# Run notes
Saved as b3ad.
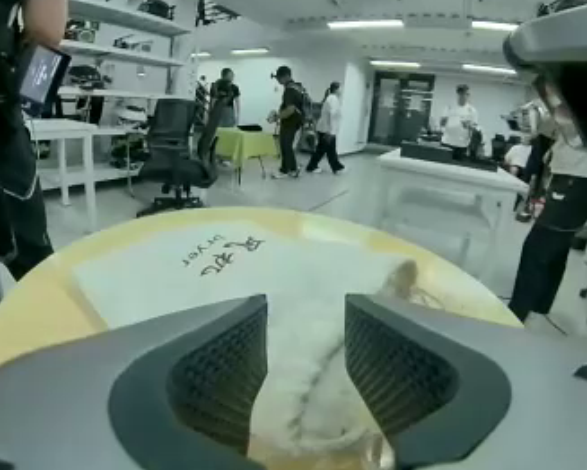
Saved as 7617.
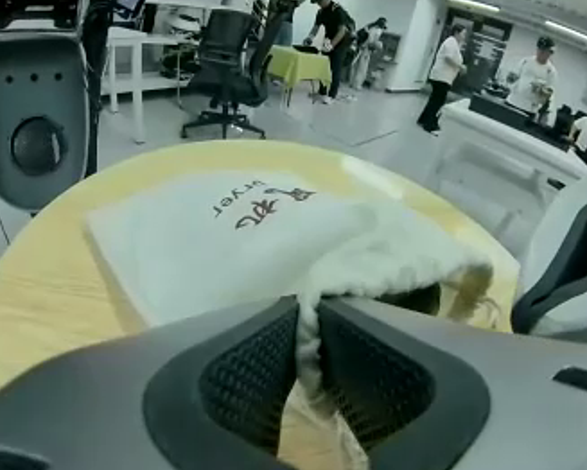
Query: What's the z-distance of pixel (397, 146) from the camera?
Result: ~2.82 meters.
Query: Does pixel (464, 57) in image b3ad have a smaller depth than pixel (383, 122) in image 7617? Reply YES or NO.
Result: NO.
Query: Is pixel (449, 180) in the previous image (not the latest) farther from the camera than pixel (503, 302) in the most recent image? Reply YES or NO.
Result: YES.
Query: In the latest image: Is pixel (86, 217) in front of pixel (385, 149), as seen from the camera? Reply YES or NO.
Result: YES.
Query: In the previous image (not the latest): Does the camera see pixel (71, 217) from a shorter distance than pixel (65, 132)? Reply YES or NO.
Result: NO.
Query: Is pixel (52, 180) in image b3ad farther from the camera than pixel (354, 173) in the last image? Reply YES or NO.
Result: YES.
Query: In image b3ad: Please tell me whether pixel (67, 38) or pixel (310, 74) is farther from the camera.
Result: Pixel (310, 74).
